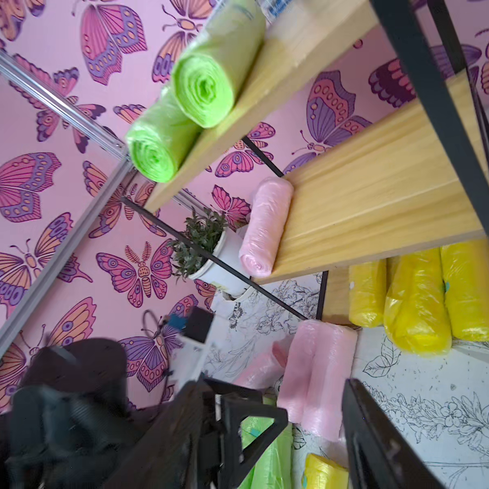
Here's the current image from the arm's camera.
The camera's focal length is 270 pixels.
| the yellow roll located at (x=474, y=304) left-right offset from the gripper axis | 8 in to the right. |
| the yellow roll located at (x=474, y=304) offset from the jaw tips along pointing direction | 7 in. |
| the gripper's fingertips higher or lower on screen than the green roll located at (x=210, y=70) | Lower. |
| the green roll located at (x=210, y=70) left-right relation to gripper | Left. |
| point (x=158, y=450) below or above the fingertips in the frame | Below. |
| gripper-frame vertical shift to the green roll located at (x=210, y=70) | 4 in up. |
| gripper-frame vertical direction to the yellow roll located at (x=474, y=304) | Down. |
